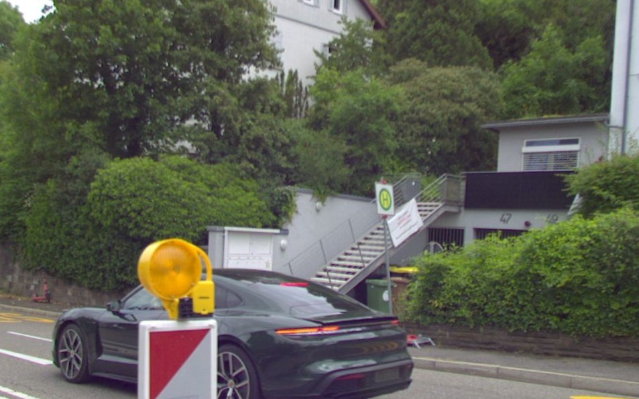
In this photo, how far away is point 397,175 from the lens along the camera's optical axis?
80.6ft

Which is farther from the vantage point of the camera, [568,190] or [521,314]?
[568,190]

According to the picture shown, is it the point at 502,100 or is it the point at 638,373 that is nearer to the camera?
the point at 638,373

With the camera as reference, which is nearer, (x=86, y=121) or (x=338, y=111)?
(x=86, y=121)

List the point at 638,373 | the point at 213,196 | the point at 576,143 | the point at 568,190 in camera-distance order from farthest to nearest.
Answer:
the point at 576,143 > the point at 568,190 > the point at 213,196 > the point at 638,373

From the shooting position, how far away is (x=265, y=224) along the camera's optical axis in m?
19.1

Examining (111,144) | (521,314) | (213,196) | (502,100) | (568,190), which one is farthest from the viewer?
(502,100)

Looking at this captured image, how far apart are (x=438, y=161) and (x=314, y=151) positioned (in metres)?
7.61

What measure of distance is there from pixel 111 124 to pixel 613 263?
1613cm

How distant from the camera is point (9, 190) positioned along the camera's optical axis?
24.0m

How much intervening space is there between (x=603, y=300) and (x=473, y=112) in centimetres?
1668

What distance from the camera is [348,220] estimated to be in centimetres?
2216

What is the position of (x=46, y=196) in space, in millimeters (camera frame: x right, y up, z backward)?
(-9264, 98, -22050)

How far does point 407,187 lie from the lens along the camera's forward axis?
22687mm

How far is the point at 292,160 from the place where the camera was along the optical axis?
896 inches

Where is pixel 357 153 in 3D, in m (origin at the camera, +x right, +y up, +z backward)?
(1.27, 1.52, -23.36)

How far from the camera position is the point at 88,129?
64.9 feet

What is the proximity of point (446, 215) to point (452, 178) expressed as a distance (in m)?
4.38

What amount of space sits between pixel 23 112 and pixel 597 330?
1843cm

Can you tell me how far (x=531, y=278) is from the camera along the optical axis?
36.0 ft

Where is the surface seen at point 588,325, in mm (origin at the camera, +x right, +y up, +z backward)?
(4030, -1858, -10376)

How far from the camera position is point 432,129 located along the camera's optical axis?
25441 mm

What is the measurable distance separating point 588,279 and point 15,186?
2107 cm
